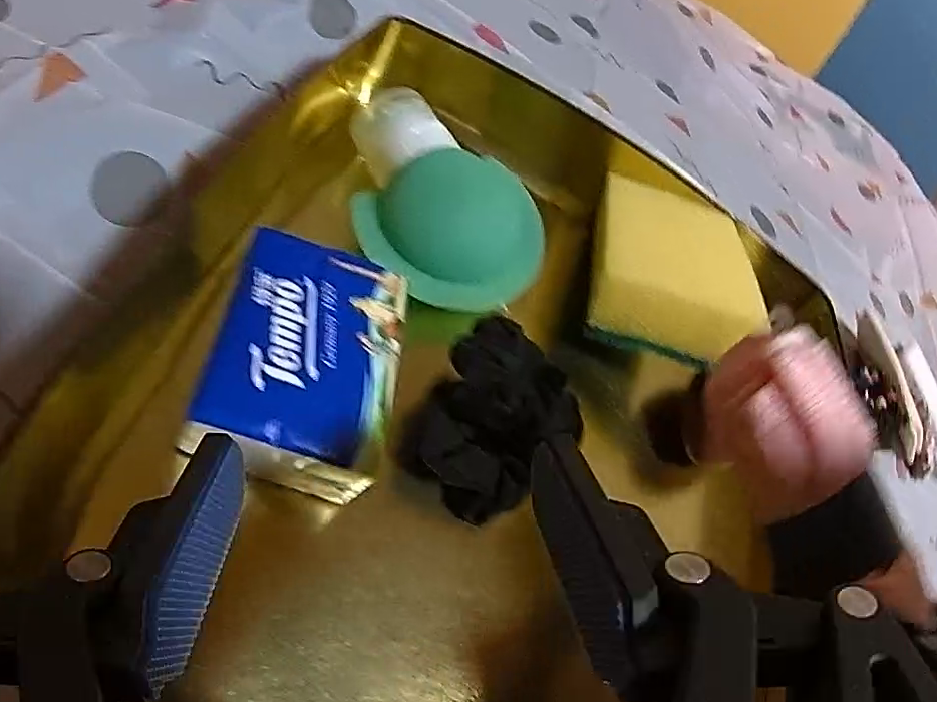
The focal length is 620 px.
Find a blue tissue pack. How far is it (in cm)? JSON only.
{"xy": [301, 363], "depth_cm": 16.7}
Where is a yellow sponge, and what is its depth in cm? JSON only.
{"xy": [672, 263], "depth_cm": 22.5}
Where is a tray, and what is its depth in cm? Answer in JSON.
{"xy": [361, 684], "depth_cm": 14.6}
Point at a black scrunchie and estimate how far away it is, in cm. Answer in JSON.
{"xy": [492, 423], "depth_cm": 17.7}
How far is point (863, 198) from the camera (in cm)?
59.0
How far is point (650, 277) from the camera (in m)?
0.219
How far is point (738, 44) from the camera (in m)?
0.784
